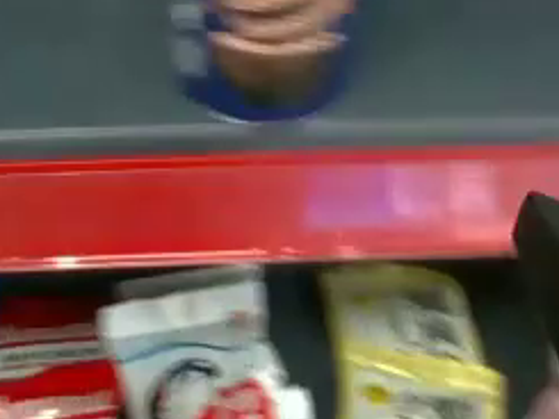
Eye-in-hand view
Q: what depth is pixel <473, 117> at
In meters, please. Roughly is fine. Tell me briefly.
A: Pixel <473, 117> sits about 0.28 meters away.
Q: Of the lip located at <192, 206> and pixel <55, 338>, which is a longer way from the camera? Tell me briefly.
A: The more distant is pixel <55, 338>.
Q: distance from camera to pixel <96, 69>, in meters? Roughly is fine. Tell me briefly.
A: Pixel <96, 69> sits about 0.29 meters away.
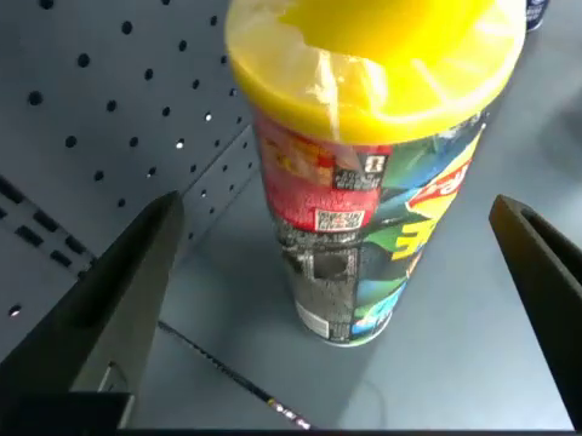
Q: what depth is pixel <329, 125> at
In meters, please. Roughly is fine. Tell me briefly.
A: Pixel <329, 125> sits about 0.09 meters away.
Q: Of pixel <472, 325> and the can located at <370, 182>, which is a longer way from the camera? Tell me briefly.
A: The more distant is pixel <472, 325>.
Q: distance from camera to pixel <281, 396>, in meters? Roughly is fine. Tell me briefly.
A: Pixel <281, 396> sits about 0.24 meters away.
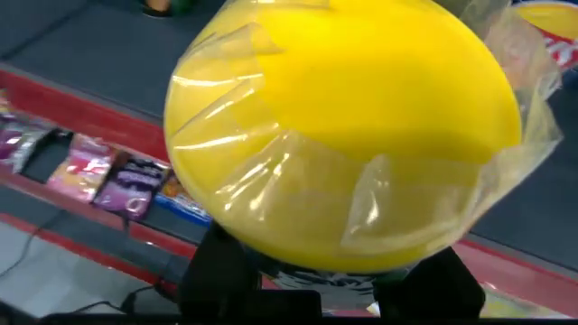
Q: what depth is pixel <151, 46> at
In meters, please. Roughly is fine. Tell me briefly.
A: Pixel <151, 46> sits about 0.35 meters away.
Q: Of pixel <131, 301> and pixel <120, 53>, which is a longer way from the camera? Tell me briefly.
A: The more distant is pixel <131, 301>.
Q: distance from camera to pixel <162, 43>, in meters? Roughly is fine. Tell me briefly.
A: Pixel <162, 43> sits about 0.36 meters away.
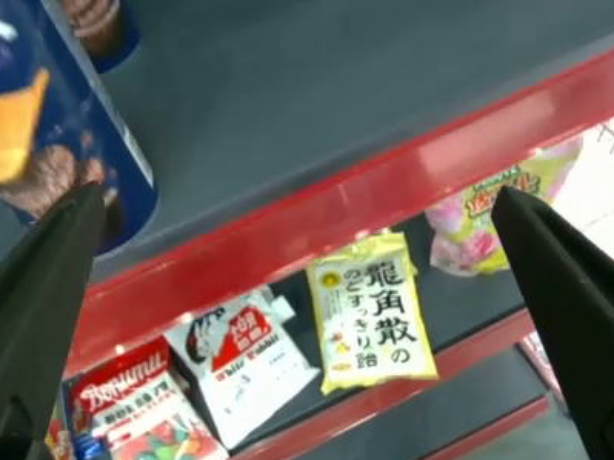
Q: what depth is pixel <151, 166> at
In meters, please. Roughly is fine. Tell me briefly.
A: Pixel <151, 166> sits about 0.26 meters away.
Q: Of pixel <496, 399> and pixel <443, 237>, which is a longer way from the camera? Tell me briefly.
A: The more distant is pixel <496, 399>.
Q: distance from camera to pixel <463, 240>, in meters? Roughly is fine. Tell me briefly.
A: Pixel <463, 240> sits about 0.59 meters away.
